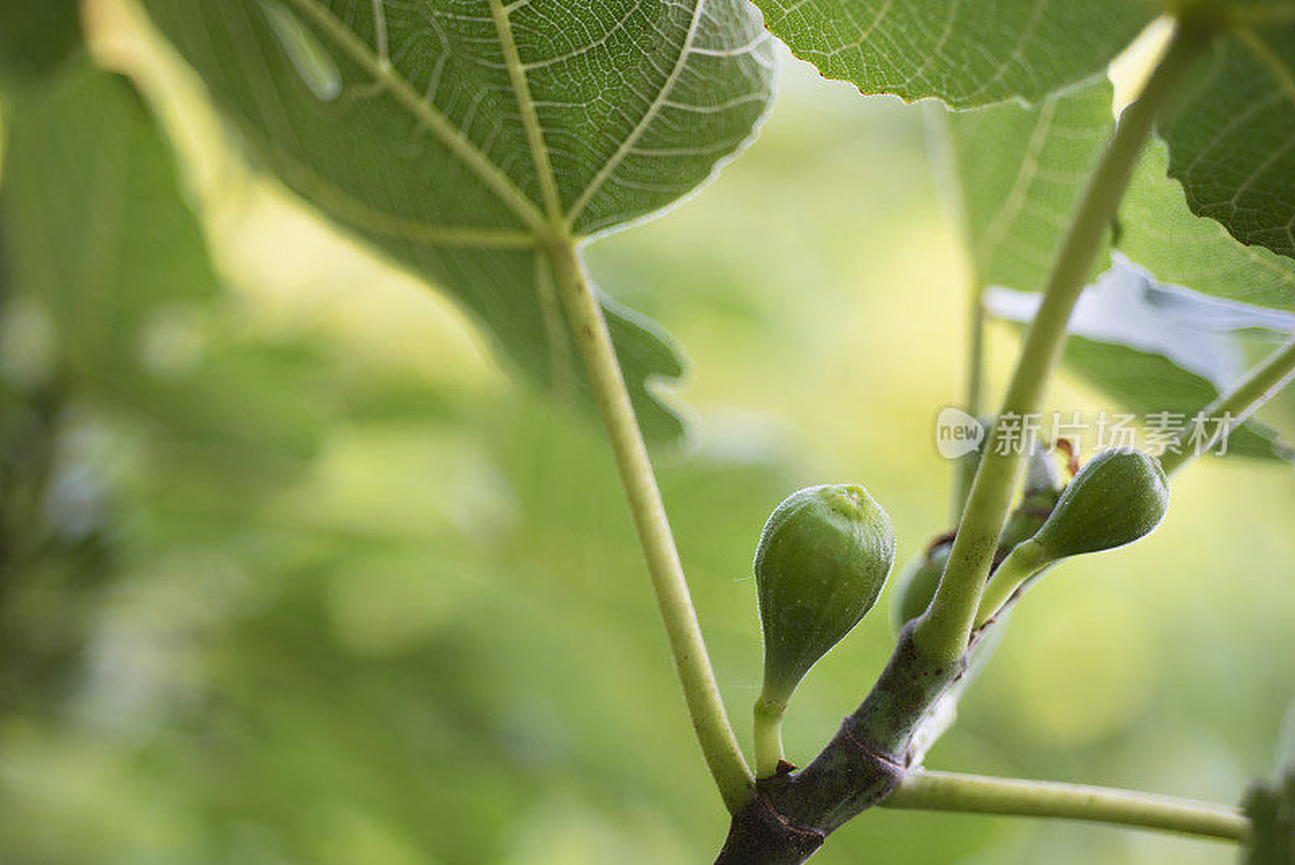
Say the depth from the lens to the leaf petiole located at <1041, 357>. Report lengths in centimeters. I'd estimate 22.4 centimeters.
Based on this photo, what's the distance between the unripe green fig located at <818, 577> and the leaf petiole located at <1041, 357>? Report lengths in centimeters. Roughly 4.0 centimeters in a straight line.
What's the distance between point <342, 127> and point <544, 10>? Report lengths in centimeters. 6.0 centimeters or so.
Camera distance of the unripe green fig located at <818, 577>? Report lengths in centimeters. 23.5 centimeters.
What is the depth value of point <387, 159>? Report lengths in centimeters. The depth is 30.3 centimeters.
